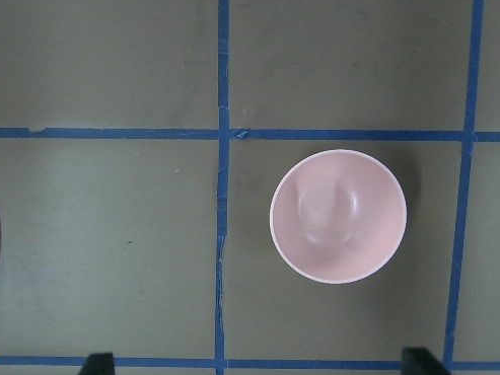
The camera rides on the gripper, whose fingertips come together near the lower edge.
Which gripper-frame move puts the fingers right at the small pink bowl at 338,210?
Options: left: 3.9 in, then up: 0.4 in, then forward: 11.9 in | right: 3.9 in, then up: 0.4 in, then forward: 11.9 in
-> right: 3.9 in, then up: 0.4 in, then forward: 11.9 in
